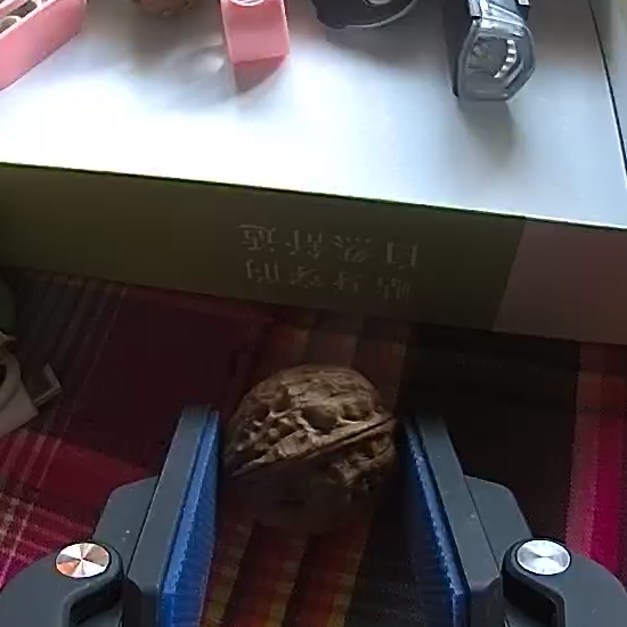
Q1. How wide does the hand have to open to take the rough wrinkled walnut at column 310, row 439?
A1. 28 millimeters

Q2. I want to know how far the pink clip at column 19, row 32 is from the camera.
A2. 202 millimeters

